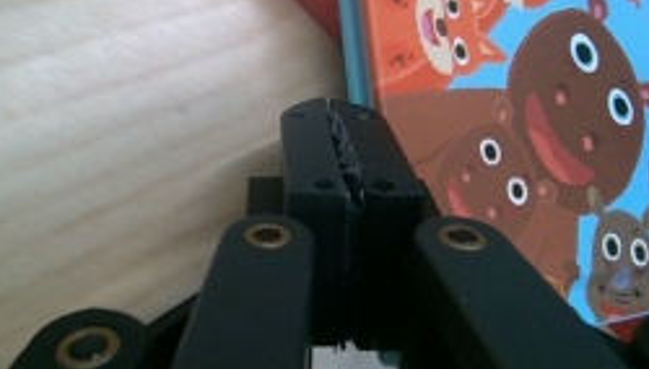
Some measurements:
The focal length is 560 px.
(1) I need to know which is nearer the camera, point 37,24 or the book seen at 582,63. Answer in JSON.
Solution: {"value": "point 37,24"}
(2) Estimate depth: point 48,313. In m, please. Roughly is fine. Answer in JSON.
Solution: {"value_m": 0.09}
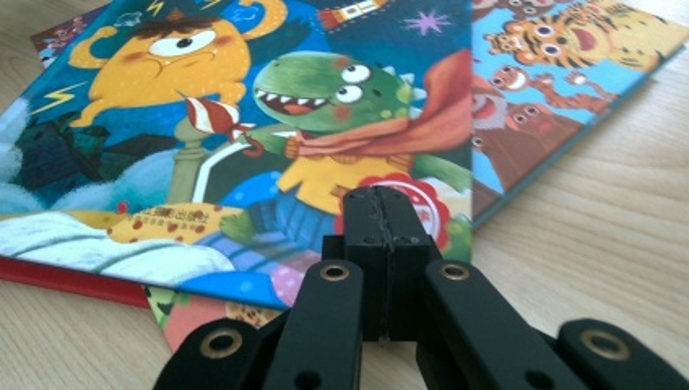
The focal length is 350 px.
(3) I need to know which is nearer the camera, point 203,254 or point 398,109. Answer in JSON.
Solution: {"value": "point 203,254"}
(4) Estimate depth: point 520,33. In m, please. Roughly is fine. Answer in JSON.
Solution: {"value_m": 0.17}
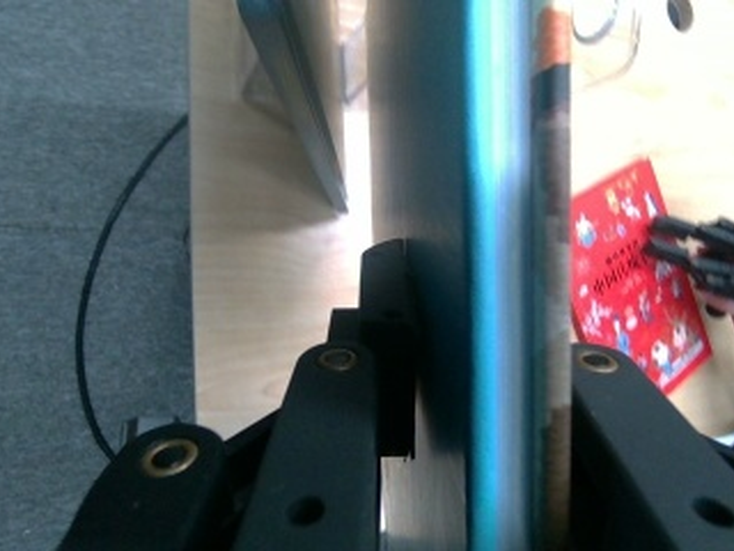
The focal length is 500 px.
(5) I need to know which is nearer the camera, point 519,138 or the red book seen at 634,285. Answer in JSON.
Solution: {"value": "point 519,138"}
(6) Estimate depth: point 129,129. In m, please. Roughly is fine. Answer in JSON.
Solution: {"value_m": 0.92}
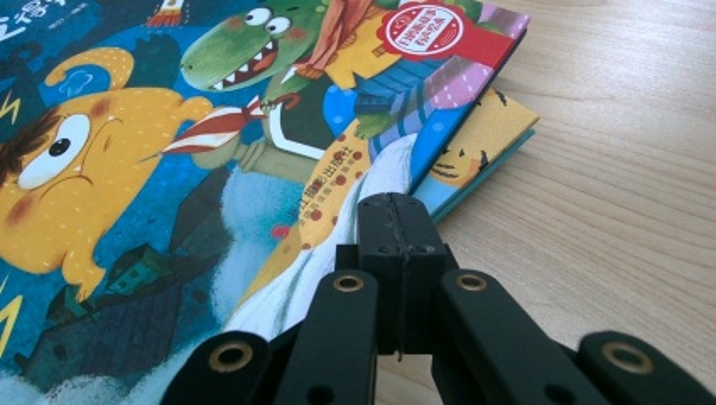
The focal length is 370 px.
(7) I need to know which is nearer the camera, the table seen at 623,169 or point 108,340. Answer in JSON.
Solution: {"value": "point 108,340"}
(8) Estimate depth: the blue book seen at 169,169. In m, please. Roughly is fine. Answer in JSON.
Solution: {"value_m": 0.14}
